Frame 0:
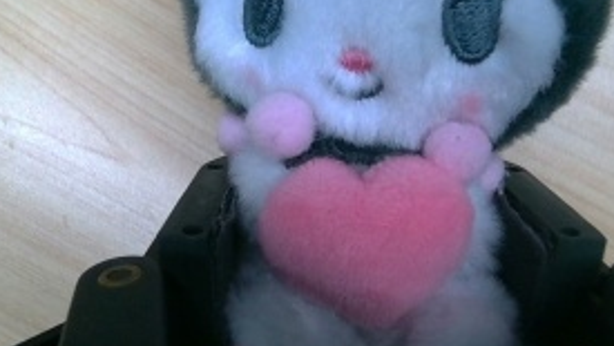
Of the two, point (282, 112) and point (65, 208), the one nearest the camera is point (282, 112).
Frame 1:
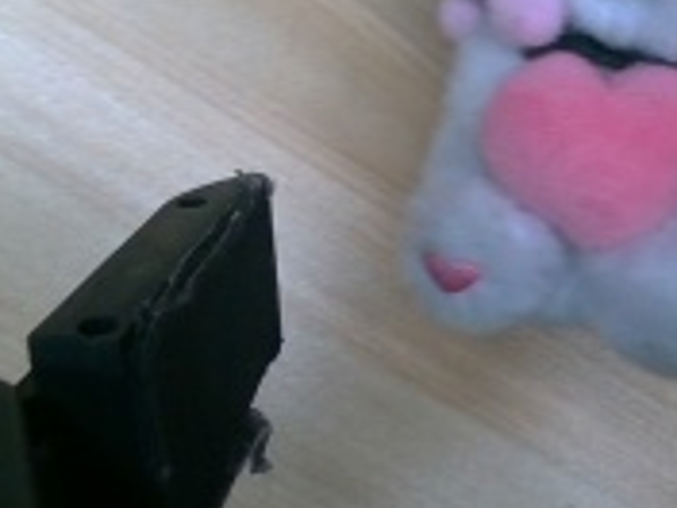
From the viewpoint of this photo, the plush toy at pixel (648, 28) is 4.1 inches away.
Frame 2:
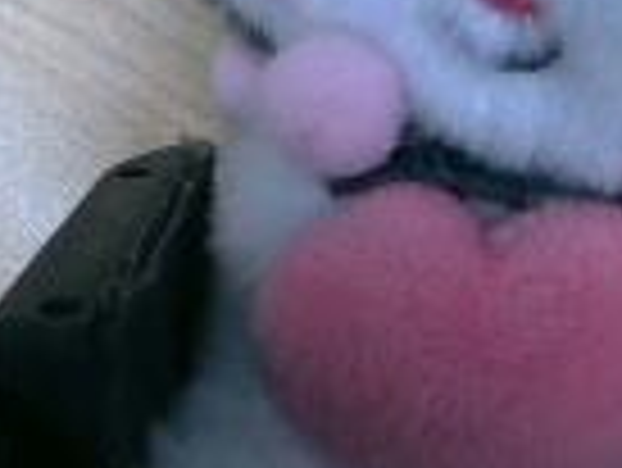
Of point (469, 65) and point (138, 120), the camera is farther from point (138, 120).
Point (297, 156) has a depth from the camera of 2.6 inches.
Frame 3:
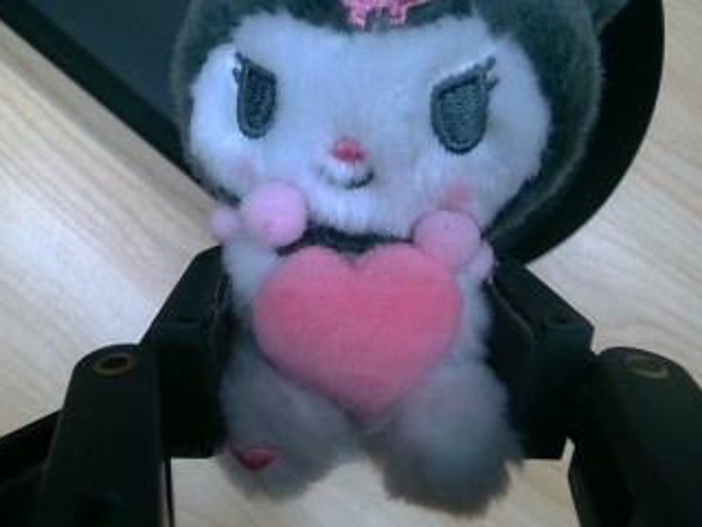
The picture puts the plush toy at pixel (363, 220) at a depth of 2.8 inches.
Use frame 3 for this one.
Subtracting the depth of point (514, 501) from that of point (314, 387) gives -4.6 inches.
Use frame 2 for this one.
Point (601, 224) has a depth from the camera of 2.4 inches.
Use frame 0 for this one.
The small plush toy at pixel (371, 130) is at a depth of 2.8 inches.
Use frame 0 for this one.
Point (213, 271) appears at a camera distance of 2.9 inches.
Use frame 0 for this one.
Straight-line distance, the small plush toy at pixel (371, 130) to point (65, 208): 5.1 inches.
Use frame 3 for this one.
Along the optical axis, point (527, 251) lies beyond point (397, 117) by 3.8 inches.
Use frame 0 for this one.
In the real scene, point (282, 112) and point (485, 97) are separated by 1.1 inches, point to point.
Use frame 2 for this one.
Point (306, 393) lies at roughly 2.6 inches from the camera.
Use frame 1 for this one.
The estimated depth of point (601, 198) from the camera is 4.1 inches.
